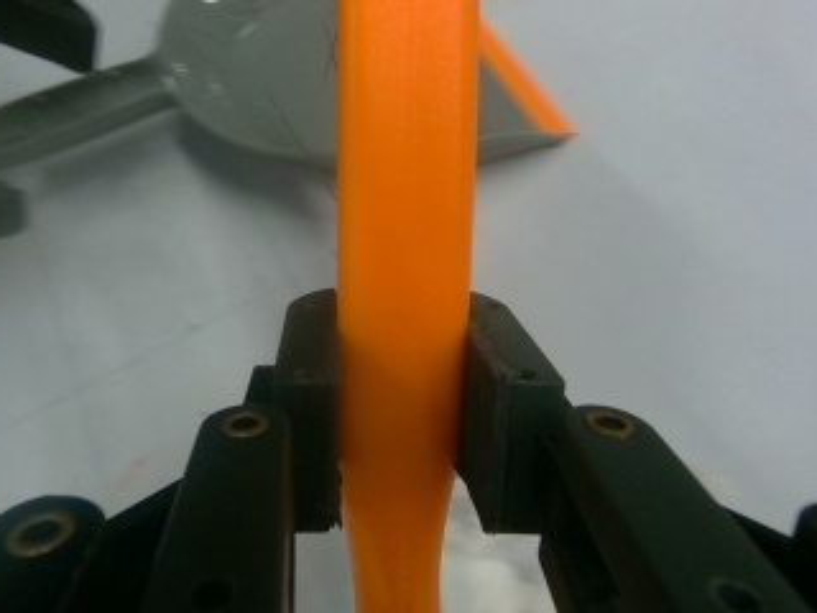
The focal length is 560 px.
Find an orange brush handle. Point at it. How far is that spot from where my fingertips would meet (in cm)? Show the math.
Where the fingertips would meet: at (387, 338), depth ~ 11.2 cm
Orange brush handle: at (407, 44), depth ~ 8.2 cm
Forward = object depth - fingertip depth = 8.2 - 11.2 = -3.0 cm
Right of the fingertips ~ 0.1 cm
Down from the fingertips ~ -4.5 cm
Straight-line distance = sqrt(forward**2 + right**2 + down**2) = sqrt((-3.0)**2 + 0.1**2 + (-4.5)**2) = 5.4 cm
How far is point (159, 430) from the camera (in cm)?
19.8
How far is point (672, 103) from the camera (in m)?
0.229
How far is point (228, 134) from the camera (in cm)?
23.4
